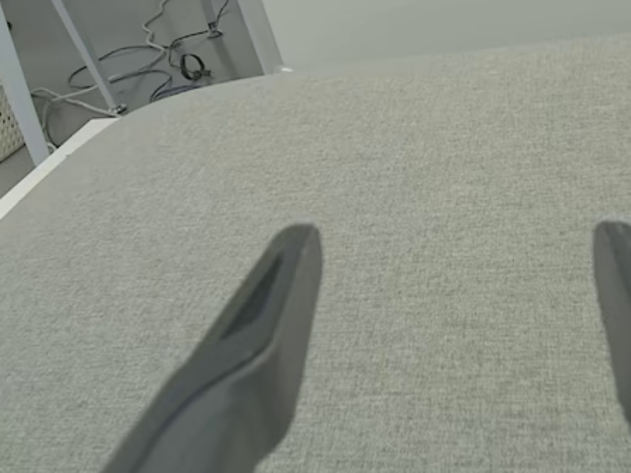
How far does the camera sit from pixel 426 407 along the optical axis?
0.764ft

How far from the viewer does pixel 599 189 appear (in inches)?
11.21

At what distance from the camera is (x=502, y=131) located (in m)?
0.345

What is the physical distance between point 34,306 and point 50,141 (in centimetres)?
111.1

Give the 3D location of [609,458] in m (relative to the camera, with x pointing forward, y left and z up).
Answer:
(0.198, -0.088, -0.067)

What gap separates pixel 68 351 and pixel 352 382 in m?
0.136

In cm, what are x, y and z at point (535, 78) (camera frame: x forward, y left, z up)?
(38.7, -12.9, 9.4)

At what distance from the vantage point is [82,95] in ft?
5.399

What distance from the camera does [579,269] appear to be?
0.834 ft

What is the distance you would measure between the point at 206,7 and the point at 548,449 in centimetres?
187.0

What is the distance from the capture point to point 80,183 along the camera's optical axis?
45.8cm

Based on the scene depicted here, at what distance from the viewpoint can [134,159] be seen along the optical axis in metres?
0.458

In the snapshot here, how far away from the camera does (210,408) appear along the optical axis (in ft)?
0.253

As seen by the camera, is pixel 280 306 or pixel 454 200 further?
pixel 454 200

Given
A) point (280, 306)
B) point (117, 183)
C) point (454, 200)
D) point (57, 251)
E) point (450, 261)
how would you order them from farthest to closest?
point (117, 183) > point (57, 251) > point (454, 200) > point (450, 261) > point (280, 306)

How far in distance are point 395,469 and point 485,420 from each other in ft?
0.108

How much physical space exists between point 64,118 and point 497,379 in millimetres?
1492

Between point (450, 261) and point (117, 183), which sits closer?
point (450, 261)

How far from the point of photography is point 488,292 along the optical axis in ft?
0.856

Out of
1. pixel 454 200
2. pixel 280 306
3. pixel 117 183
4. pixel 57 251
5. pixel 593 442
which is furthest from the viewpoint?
pixel 117 183

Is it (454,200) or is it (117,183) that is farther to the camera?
(117,183)

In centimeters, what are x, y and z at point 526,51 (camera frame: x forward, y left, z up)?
(43.2, -13.8, 12.3)

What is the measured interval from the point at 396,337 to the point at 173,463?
0.638 feet
